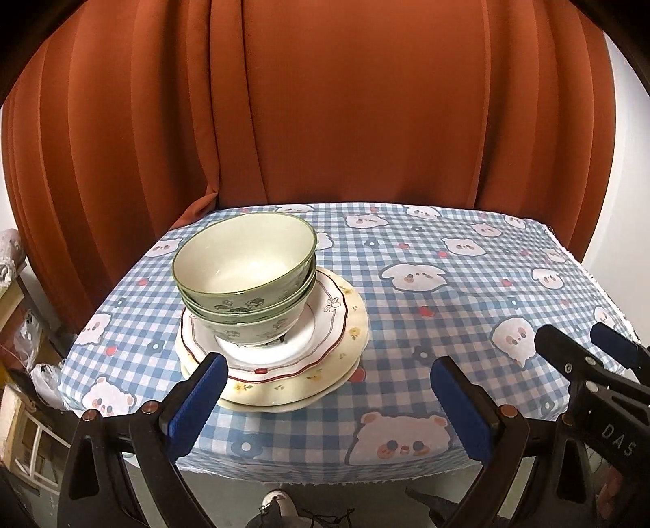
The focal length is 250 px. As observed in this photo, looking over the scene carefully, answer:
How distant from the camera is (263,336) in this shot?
19.6cm

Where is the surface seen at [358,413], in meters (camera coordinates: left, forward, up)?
(-0.029, 0.214, -0.123)

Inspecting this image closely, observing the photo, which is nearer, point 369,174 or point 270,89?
point 270,89

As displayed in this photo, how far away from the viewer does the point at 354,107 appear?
47.6 cm

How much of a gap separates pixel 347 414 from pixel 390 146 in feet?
1.93

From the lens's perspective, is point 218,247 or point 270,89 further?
point 270,89

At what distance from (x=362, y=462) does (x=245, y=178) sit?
2.073ft

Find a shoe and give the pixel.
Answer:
(276, 503)

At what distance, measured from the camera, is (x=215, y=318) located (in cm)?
17.1

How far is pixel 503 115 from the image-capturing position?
44.9 centimetres

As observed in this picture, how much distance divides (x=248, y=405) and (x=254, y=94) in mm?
610

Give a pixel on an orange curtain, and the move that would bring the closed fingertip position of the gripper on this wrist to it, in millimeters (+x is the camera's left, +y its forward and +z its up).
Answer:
(345,122), offset (-42, 371, 418)

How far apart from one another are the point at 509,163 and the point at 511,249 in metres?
0.30

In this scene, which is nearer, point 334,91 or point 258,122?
point 334,91

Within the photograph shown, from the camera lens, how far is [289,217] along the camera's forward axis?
23.2cm

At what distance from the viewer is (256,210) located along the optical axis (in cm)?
61.2

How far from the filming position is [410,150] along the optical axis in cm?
54.7

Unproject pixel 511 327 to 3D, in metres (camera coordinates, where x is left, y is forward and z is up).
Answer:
(-0.271, 0.292, -0.063)

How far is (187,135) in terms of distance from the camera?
1.672 ft
